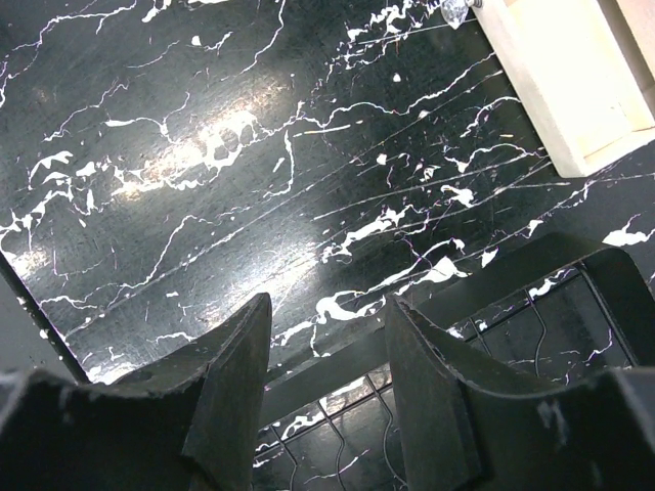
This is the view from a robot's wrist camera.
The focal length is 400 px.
Give me the depth of point <526, 242>. Measure in millimeters.
Answer: Around 250 mm.
How far does the camera sit from point <505, 98>? Measure in millimeters.
Answer: Its depth is about 238 mm.
How far back from the lens is point <217, 321>? Measure in millimeters.
Answer: 273 mm or so.
Let me know the depth of point <150, 319>. Measure in millimeters.
Answer: That's 277 mm.
Let me know the depth of point <82, 144>. Measure in millimeters.
Answer: Depth: 262 mm.
